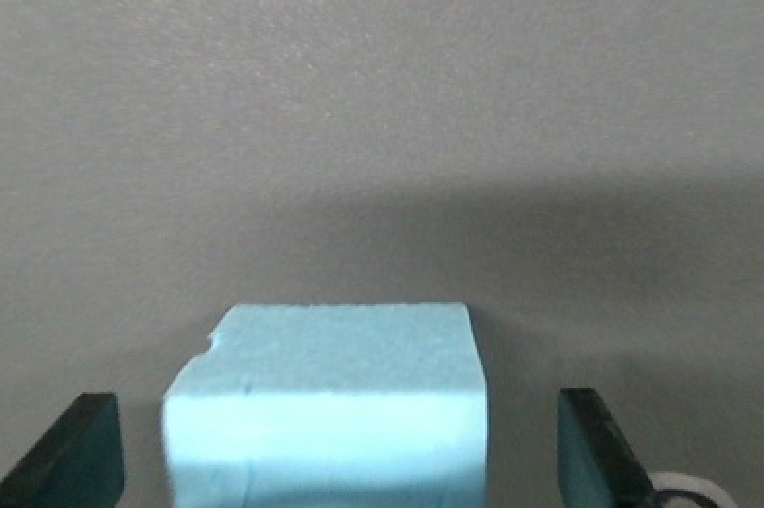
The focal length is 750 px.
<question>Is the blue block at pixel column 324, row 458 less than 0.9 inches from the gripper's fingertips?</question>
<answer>no</answer>
